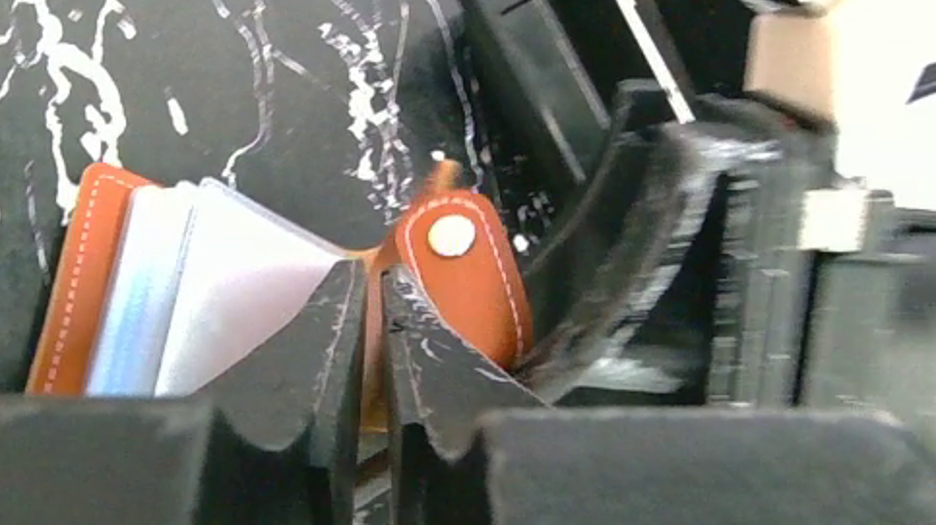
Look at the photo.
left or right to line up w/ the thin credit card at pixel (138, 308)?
left

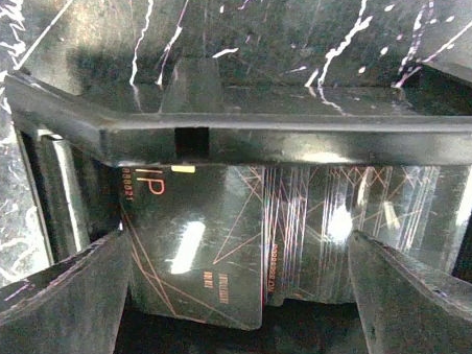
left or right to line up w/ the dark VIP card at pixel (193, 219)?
left

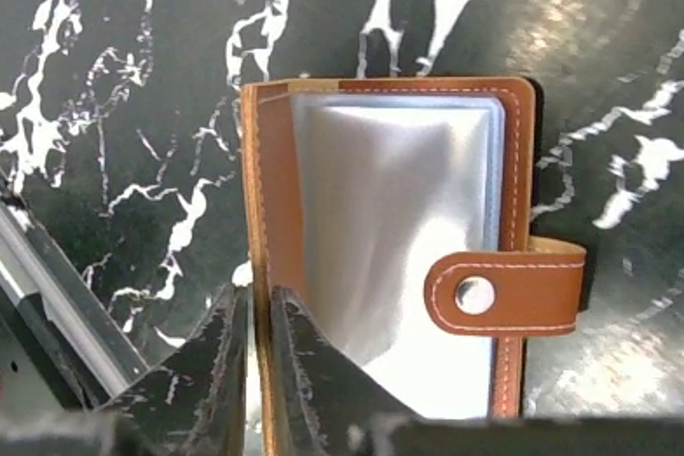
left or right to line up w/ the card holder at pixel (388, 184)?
right

